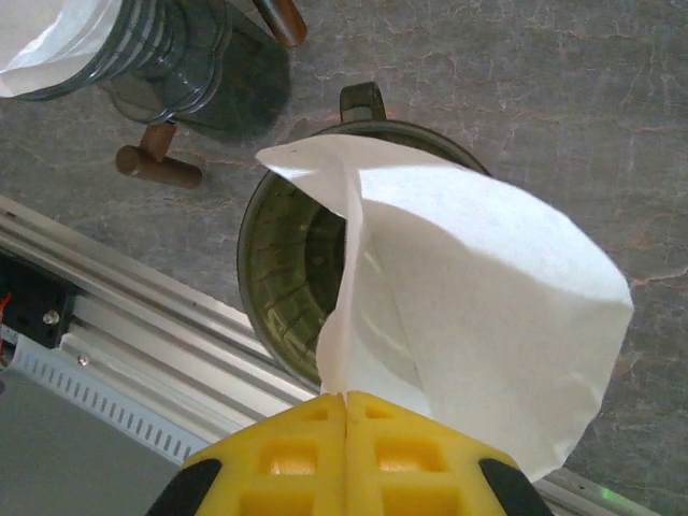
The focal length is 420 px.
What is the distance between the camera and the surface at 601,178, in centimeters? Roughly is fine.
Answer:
28
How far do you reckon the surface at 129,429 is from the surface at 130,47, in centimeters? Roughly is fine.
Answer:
36
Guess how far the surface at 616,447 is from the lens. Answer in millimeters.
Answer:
290
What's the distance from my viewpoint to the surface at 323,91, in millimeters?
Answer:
318
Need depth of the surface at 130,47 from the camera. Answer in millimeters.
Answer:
181
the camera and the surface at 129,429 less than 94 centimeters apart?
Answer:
Yes
